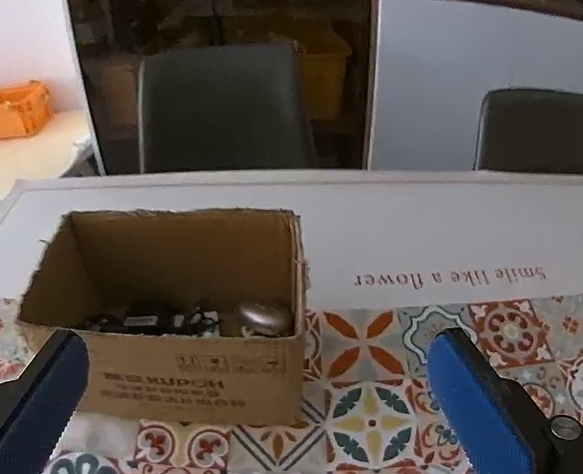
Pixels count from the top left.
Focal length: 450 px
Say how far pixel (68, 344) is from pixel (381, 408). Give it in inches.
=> ~15.2 inches
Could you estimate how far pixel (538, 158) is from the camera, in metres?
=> That's 0.755 metres.
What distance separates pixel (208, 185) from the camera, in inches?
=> It's roughly 28.7 inches from the lens.
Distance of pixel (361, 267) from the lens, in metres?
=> The depth is 0.582 metres.
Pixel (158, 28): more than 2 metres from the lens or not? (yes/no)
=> No
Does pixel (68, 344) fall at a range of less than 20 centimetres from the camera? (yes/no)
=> Yes
